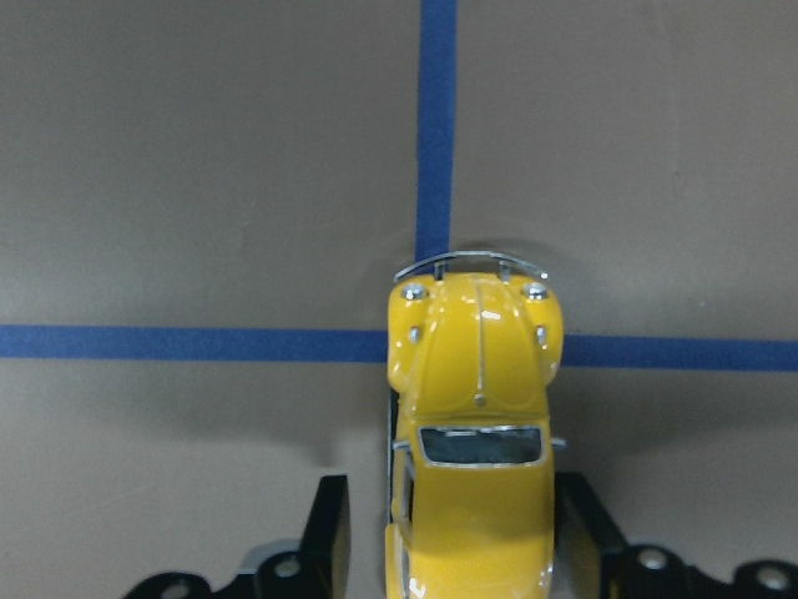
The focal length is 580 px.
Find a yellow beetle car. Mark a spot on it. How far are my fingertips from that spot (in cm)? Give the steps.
Where the fingertips would meet: at (447, 509), depth ≈ 16.0 cm
Yellow beetle car: at (475, 336), depth ≈ 14.3 cm
Ahead = object depth - fingertip depth = 14.3 - 16.0 = -1.7 cm
Right of the fingertips ≈ 0.6 cm
Down from the fingertips ≈ -4.9 cm
Total distance = √(ahead² + right² + down²) = √((-1.7)² + 0.6² + (-4.9)²) = 5.2 cm
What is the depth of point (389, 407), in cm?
17.7
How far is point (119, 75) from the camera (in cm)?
16.4
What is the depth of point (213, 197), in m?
0.170
